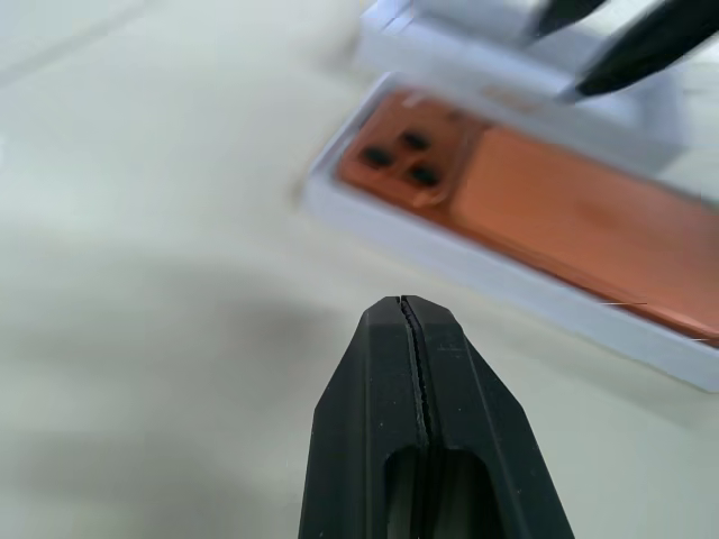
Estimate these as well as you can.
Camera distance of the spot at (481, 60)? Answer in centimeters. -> 26.9 cm
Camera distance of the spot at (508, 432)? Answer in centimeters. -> 6.0 cm
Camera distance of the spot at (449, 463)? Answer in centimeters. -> 5.7 cm
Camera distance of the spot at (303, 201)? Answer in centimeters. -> 17.6 cm
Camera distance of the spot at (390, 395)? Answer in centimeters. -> 6.2 cm
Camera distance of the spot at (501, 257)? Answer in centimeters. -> 16.0 cm
